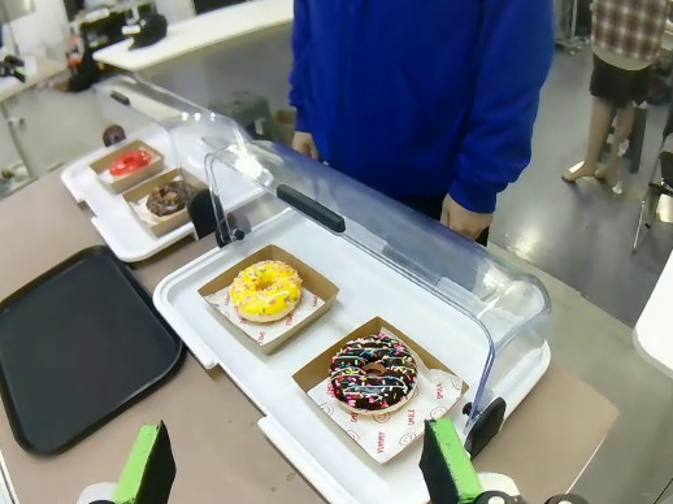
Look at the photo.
I'm about to grab the yellow donut. How wide is it?
8.7 cm

The cardboard tray near (316,281) and the black tray near (82,346): distance?
34.1 cm

